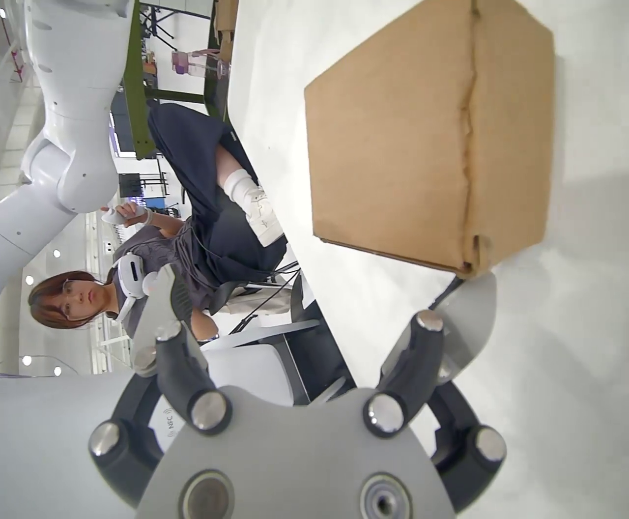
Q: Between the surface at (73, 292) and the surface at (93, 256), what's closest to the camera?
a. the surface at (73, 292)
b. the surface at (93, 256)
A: a.
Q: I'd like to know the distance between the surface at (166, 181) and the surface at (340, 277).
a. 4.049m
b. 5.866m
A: b.
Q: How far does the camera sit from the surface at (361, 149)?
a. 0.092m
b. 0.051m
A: a.
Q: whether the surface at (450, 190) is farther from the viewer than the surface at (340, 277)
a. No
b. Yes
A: a.
